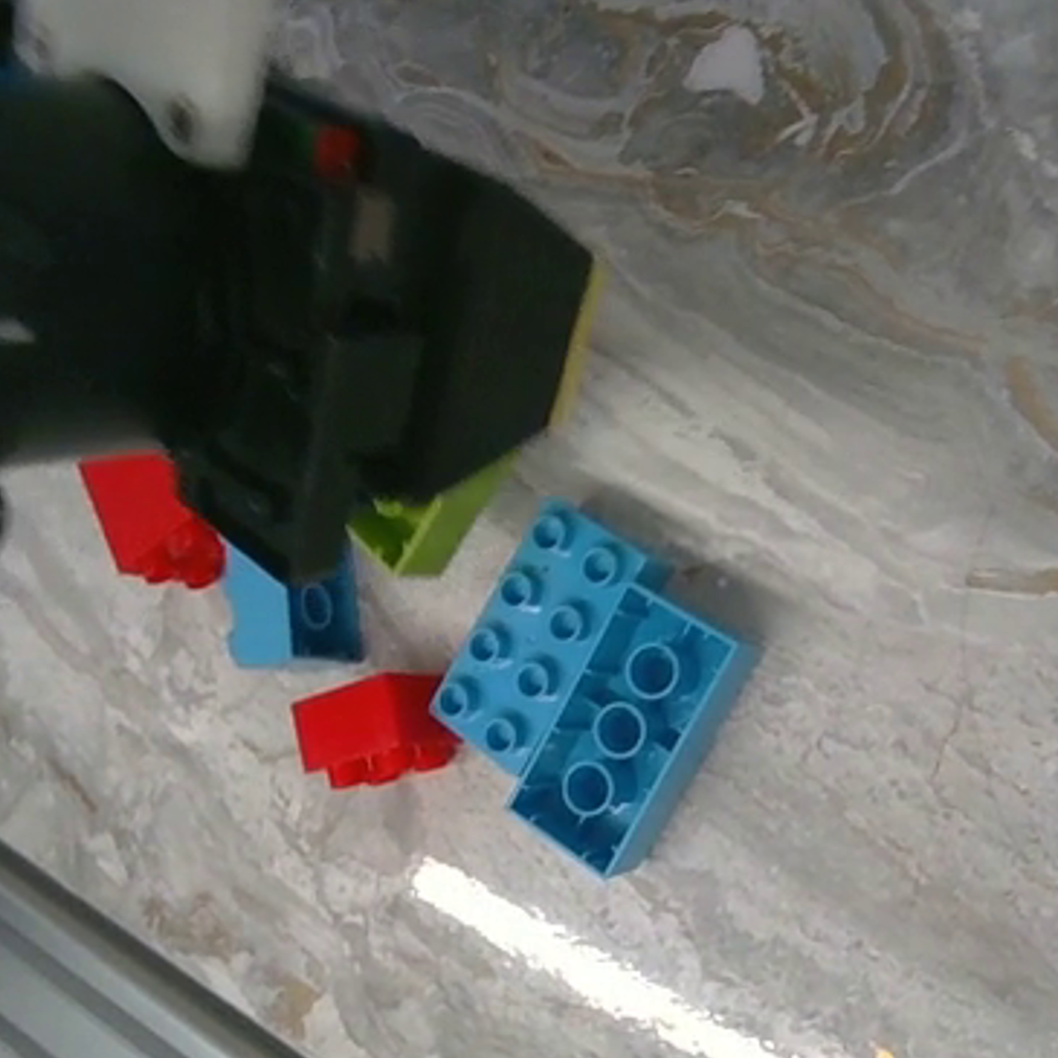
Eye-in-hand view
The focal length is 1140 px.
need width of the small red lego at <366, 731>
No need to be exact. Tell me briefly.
Around 3 cm across.
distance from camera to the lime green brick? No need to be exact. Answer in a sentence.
It's 26 cm away.
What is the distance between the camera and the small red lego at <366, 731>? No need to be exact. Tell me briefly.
Roughly 29 cm from the viewpoint.
